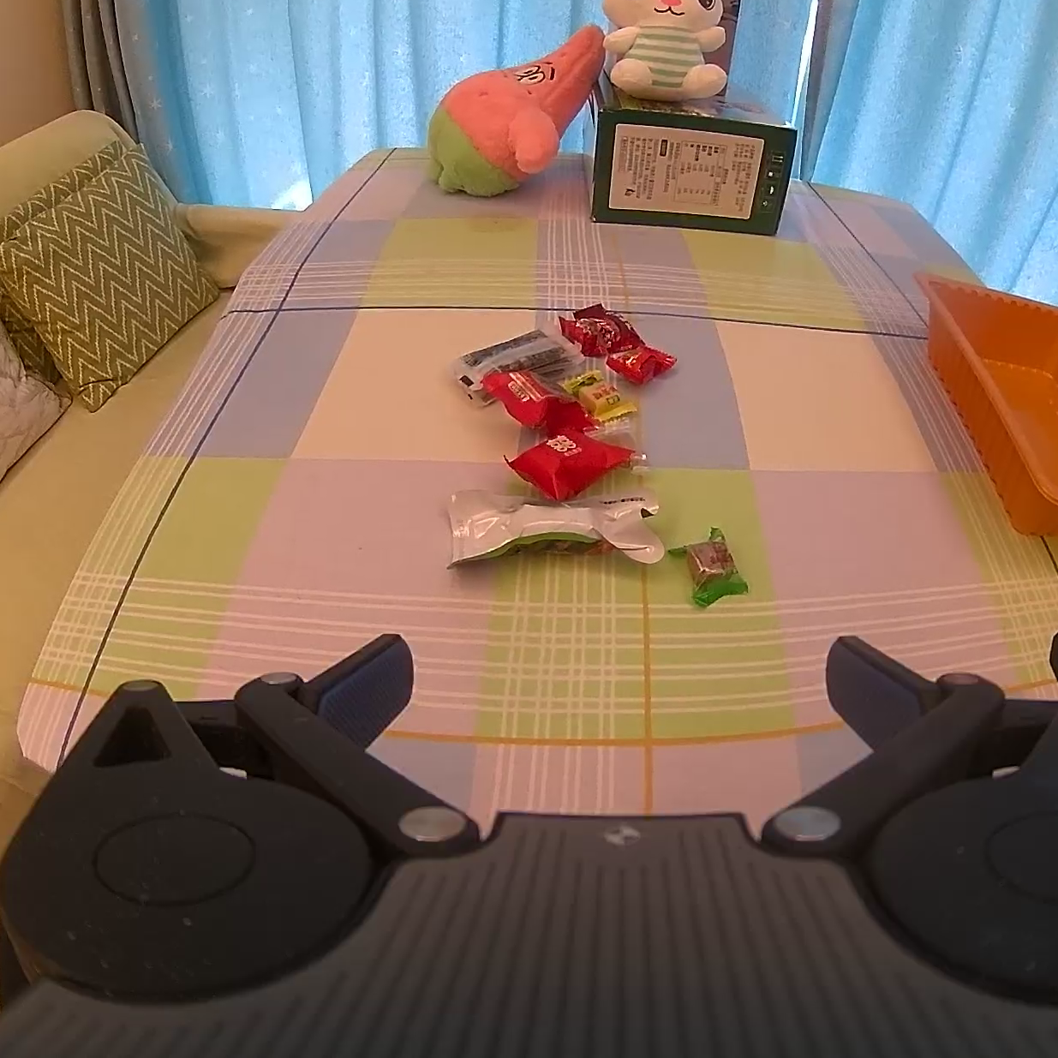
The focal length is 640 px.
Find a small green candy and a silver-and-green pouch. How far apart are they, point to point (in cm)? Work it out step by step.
Small green candy: at (715, 566), depth ~ 33.1 cm
Silver-and-green pouch: at (551, 529), depth ~ 32.5 cm
Gap in the image plane ~ 8.7 cm
Depth gap = 33.1 - 32.5 = 0.6 cm
Total distance = sqrt(gap in the image plane**2 + depth gap**2) = sqrt(8.7**2 + 0.6**2) = 8.7 cm
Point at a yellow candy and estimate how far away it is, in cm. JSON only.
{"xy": [600, 397], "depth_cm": 42.0}
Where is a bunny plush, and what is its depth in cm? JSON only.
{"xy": [662, 22], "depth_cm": 50.8}
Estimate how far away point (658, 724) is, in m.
0.284
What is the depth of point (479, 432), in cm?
40.4
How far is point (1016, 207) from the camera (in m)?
0.773
